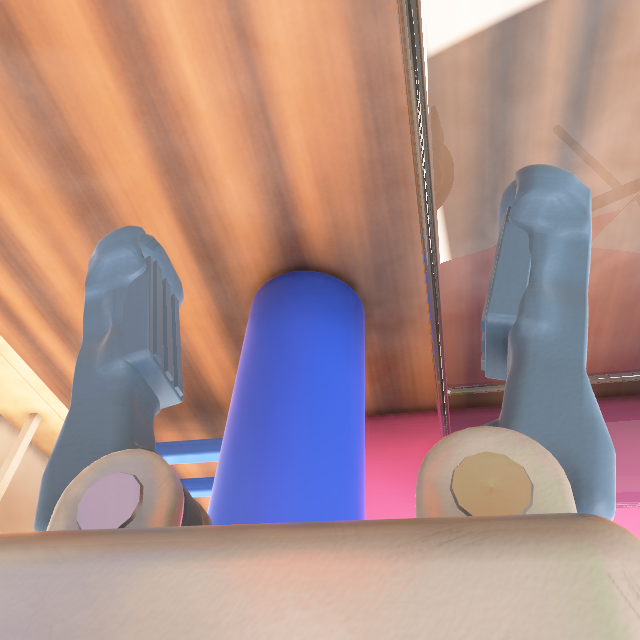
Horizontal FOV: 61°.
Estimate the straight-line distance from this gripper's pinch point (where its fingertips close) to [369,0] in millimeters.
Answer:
134

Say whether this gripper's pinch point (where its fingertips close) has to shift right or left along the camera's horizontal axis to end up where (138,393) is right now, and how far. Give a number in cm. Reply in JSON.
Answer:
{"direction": "left", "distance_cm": 3.4}

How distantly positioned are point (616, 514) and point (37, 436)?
6.523 ft

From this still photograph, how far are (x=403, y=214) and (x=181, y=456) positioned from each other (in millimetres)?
237

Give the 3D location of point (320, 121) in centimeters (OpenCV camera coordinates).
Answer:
(0.0, -8.9, 24.0)

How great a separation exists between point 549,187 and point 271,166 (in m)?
0.180

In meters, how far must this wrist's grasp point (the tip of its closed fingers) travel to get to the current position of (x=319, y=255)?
0.174

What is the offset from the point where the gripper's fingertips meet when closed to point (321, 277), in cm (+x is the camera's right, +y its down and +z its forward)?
(-0.1, -0.4, 17.4)

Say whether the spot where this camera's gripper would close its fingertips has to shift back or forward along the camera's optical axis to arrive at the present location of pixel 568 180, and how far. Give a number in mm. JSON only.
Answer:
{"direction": "back", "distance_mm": 23}

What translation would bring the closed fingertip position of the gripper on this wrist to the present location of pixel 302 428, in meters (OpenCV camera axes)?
(-0.009, 0.065, 0.105)

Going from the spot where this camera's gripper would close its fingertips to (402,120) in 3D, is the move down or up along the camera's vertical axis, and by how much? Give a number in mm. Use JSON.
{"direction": "up", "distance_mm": 69}

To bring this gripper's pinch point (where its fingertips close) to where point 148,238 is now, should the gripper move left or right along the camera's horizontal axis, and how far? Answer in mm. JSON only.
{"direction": "left", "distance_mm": 40}

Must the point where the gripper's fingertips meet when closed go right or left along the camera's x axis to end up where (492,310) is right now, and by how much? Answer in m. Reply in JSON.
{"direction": "right", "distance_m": 0.025}

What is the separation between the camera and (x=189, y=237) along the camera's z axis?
0.291 metres

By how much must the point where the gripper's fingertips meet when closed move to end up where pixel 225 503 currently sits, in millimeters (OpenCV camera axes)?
(-39, 91, 90)

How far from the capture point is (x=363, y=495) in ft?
0.758

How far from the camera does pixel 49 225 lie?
0.952 feet

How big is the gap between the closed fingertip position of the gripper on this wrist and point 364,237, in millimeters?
166

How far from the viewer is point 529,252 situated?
0.302ft

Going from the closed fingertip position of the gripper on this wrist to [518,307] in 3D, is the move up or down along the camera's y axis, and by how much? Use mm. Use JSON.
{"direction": "down", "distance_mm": 17}
